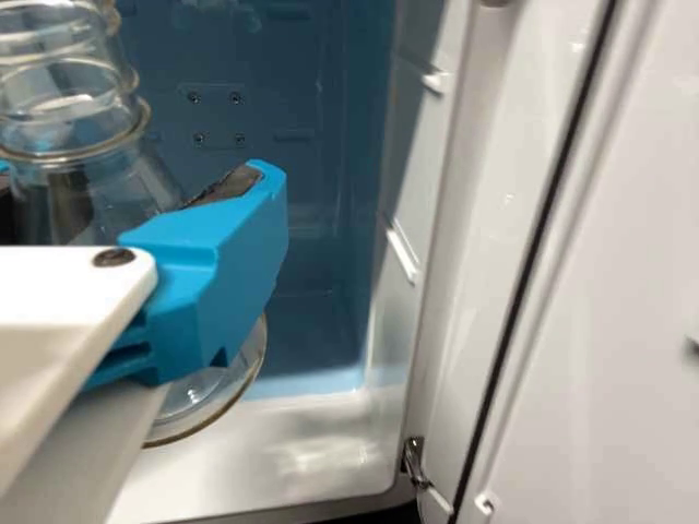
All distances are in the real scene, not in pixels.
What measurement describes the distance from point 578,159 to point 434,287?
8.8cm

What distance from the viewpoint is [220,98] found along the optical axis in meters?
0.367

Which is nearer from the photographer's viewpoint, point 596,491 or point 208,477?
point 596,491

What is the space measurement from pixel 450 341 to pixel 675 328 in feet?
0.325

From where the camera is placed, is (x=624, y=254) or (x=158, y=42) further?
(x=158, y=42)

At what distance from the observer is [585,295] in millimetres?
163

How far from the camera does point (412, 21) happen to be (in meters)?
0.209

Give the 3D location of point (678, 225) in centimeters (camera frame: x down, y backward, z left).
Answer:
(-1.0, -13.4, -9.3)

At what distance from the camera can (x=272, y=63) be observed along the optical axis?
358 millimetres

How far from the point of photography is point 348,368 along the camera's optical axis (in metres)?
0.389

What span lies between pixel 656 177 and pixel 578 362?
2.82 inches

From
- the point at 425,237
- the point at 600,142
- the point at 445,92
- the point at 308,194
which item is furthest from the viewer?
the point at 308,194

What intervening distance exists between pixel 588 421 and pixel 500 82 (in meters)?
0.128

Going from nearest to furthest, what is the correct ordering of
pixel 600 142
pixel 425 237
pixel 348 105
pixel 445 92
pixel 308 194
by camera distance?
pixel 600 142
pixel 445 92
pixel 425 237
pixel 348 105
pixel 308 194

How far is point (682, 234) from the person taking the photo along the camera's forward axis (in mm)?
134

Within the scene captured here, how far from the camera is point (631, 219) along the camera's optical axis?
0.144 m

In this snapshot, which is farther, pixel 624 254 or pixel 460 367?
pixel 460 367

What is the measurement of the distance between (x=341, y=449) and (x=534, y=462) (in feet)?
0.508

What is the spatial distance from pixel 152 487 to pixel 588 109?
12.41 inches

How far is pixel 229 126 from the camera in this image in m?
0.380

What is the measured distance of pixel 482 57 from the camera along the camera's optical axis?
0.543 ft

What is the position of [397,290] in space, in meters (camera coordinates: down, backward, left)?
(0.015, -0.262, -0.029)

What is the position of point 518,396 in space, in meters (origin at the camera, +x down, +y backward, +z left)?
(0.057, -0.204, -0.074)
